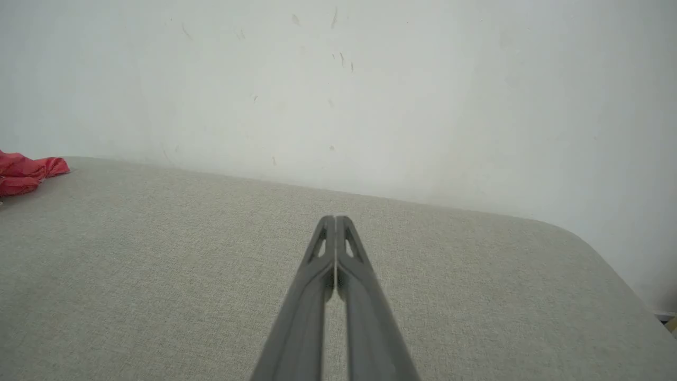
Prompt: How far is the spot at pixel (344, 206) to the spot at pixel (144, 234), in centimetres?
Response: 26.5 cm

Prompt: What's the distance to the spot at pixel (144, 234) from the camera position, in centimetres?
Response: 31.4 cm

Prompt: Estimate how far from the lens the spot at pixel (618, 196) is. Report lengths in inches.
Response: 17.9 in

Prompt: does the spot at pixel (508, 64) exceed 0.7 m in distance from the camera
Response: no

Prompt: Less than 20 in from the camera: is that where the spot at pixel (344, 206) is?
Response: yes

